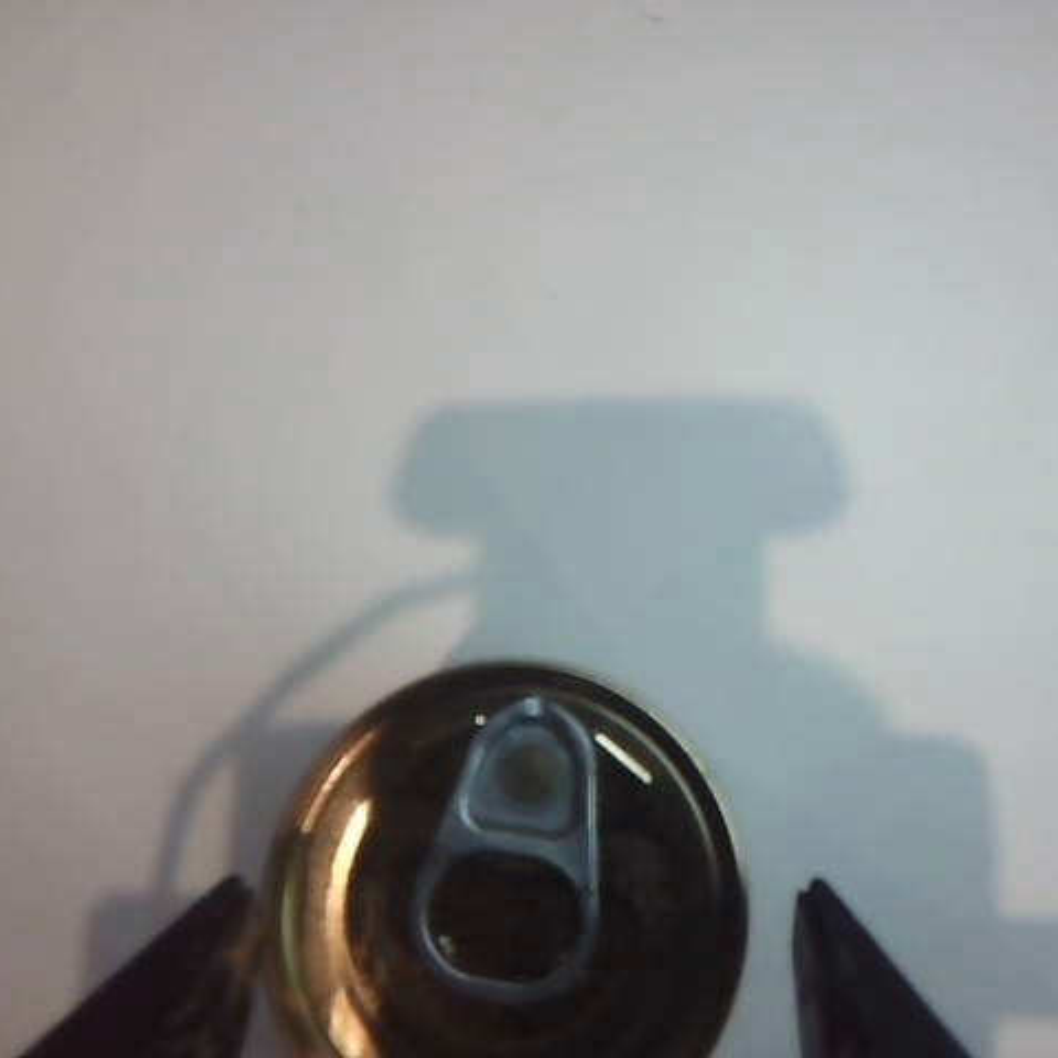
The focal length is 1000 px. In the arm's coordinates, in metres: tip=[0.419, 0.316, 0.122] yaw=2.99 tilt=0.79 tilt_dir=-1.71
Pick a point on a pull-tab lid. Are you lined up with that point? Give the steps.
Pull-tab lid: at (508, 871)
Where the gripper would land if lowered vertically: (546, 894)
Gap right in the picture ≈ -0.004 m
Gap up in the picture ≈ 0.002 m
Picture right, in the arm's axes = (cos(yaw), sin(yaw)) = (cos(2.99), sin(2.99)) = (-0.989, 0.151)
Picture up, in the arm's axes = (-sin(yaw), cos(yaw)) = (-0.151, -0.989)
Move = gap right * picture right + gap up * picture up = -0.004 * (-0.989, 0.151) + 0.002 * (-0.151, -0.989) = (0.004, -0.003) m
Goal = tip + move = (0.419, 0.316) + (0.004, -0.003) = (0.423, 0.313) m
Length of the move = sqrt(0.004^2 + (-0.003)^2) = 0.005 m
Lined up (within 0.02 m)? 0.005 < 0.02, so yes
